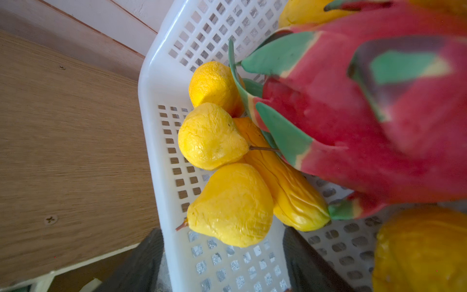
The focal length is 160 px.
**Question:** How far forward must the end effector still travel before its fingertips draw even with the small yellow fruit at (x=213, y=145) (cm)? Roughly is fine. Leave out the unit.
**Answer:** 5

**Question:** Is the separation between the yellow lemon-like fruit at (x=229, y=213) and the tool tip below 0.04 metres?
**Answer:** yes

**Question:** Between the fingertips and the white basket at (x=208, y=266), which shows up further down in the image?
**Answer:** the white basket at (x=208, y=266)

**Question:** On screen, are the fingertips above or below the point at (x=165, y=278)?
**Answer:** above

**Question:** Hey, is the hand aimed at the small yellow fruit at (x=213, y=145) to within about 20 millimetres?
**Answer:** no

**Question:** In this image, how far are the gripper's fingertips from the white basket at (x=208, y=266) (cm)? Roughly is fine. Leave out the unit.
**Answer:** 4

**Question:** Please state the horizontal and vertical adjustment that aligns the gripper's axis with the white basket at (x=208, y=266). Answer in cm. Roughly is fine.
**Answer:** left 1, then down 4

